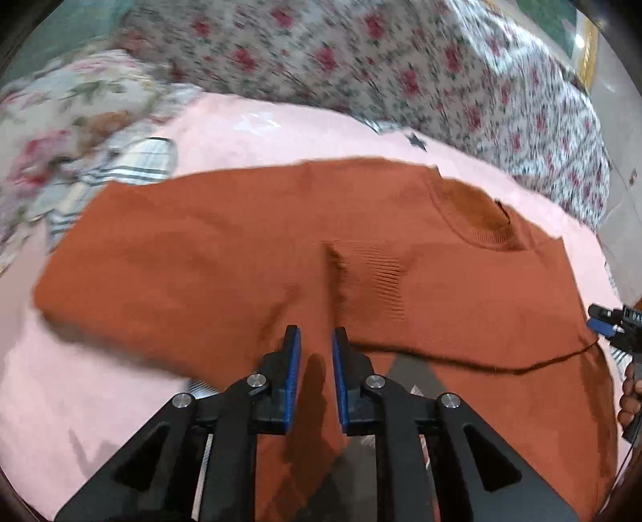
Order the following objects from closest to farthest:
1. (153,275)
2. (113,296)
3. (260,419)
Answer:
1. (260,419)
2. (113,296)
3. (153,275)

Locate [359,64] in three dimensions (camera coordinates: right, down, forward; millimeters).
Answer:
(70, -330, 292)

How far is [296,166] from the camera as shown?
24.4cm

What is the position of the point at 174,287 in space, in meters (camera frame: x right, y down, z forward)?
(-0.090, 0.011, 0.139)

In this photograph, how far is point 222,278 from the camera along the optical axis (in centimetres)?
15.1

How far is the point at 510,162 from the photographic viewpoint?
38.2 cm

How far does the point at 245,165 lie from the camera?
0.250 meters

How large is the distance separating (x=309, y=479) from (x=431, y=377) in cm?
10.3

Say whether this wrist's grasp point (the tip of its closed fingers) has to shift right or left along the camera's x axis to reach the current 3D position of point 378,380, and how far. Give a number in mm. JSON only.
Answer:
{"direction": "right", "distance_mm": 22}

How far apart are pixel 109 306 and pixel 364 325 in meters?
0.166

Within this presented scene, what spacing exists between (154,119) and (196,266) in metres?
0.300

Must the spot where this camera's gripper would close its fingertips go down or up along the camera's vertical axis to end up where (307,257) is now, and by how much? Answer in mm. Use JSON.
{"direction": "up", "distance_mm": 44}

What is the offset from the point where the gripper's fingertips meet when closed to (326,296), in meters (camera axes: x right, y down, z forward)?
(0.007, -0.017, 0.034)

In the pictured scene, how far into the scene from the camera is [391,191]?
249 millimetres

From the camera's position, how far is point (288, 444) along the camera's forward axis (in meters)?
0.107

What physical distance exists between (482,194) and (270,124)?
0.307m

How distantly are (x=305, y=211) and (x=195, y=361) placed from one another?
148mm

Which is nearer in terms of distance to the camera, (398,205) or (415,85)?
(398,205)

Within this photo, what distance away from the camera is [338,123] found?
327mm

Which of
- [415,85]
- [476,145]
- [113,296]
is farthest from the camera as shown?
[476,145]

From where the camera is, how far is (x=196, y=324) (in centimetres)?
13.0

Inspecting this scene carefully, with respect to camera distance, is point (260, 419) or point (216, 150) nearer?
point (260, 419)

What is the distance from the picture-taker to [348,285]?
0.168 metres

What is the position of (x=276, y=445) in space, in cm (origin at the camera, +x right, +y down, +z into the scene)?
(-2.1, 9.2, 10.6)

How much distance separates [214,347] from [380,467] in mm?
108

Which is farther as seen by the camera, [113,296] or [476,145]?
[476,145]

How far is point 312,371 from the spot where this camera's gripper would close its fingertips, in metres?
0.023
